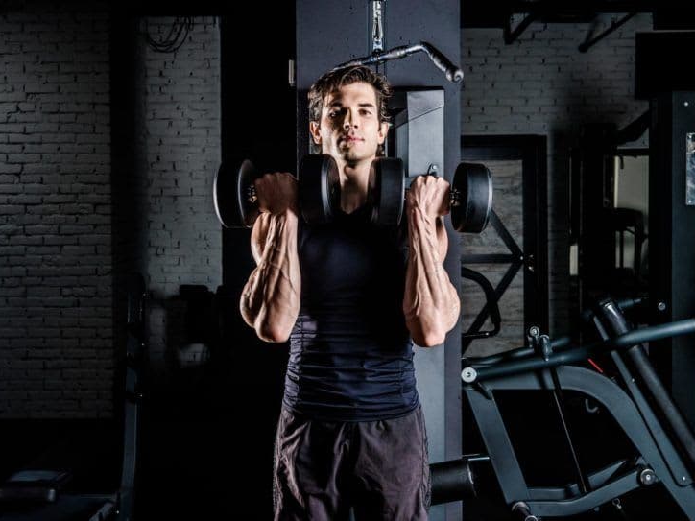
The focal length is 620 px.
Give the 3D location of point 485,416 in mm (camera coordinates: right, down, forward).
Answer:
(556, 631, 2505)

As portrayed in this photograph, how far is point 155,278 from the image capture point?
5375 millimetres

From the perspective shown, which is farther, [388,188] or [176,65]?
[176,65]

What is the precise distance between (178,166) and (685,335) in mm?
4036

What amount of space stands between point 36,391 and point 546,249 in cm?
419

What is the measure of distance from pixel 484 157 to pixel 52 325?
375 cm

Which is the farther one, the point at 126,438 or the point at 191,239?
the point at 191,239

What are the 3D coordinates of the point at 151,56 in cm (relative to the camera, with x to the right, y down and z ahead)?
(-166, -173, 525)

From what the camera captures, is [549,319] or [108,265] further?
[549,319]

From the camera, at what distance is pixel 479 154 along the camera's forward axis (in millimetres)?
5513

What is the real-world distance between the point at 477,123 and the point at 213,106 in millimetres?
2284

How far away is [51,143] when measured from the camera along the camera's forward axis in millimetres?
4337

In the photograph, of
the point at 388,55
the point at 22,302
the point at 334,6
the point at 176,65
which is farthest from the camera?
the point at 176,65

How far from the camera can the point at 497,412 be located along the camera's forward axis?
8.19 ft

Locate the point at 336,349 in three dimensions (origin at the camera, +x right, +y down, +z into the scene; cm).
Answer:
(-3, 21, 146)

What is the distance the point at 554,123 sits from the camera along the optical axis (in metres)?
5.41

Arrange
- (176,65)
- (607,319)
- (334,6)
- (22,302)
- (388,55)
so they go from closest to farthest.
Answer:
(388,55)
(334,6)
(607,319)
(22,302)
(176,65)

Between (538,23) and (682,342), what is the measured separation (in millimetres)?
3498

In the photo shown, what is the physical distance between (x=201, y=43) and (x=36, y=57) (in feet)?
4.55

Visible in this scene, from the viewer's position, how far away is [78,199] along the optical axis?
14.3ft

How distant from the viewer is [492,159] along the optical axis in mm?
5509

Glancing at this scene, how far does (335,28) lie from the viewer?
211 centimetres

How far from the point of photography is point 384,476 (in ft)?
4.68
